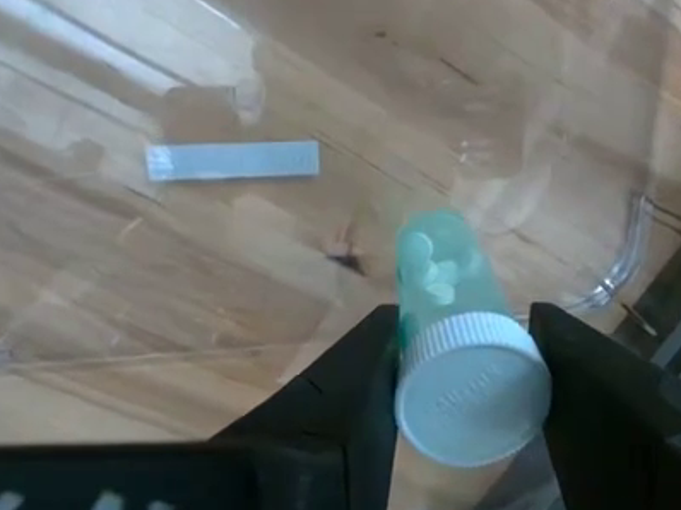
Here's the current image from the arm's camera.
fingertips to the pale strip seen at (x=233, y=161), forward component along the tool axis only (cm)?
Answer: 4.9 cm
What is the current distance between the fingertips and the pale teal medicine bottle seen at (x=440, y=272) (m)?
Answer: 0.012 m
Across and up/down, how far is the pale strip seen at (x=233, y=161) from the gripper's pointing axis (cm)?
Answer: 6.1 cm left / 2.1 cm up
